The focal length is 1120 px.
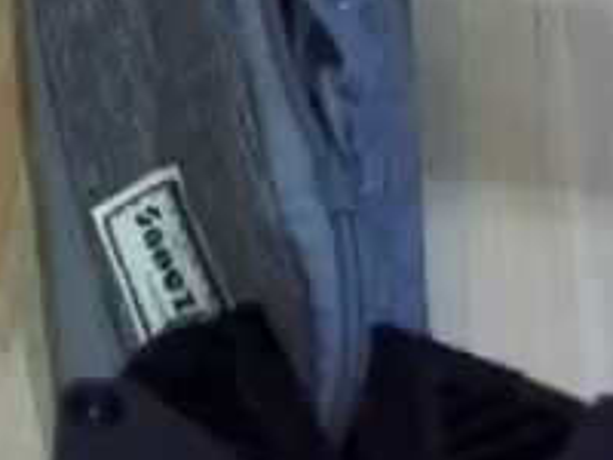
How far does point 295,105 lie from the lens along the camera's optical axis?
18.9 centimetres

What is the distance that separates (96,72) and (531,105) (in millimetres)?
138

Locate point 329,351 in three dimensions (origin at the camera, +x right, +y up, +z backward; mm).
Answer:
(3, -19, -180)

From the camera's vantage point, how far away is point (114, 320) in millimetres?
223

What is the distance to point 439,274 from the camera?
29.0 centimetres

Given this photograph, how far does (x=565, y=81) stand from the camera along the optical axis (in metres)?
0.337

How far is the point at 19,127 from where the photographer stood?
0.272 metres

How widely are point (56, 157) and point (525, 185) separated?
0.429ft

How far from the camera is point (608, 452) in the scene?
16.7cm

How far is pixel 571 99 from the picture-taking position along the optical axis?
334 mm

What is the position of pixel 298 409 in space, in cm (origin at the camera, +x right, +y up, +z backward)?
(-0.1, -2.7, -17.1)

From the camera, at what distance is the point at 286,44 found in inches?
7.45

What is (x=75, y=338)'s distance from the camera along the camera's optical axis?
0.229 m

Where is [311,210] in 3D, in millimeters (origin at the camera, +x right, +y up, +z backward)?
(0, 3, -186)
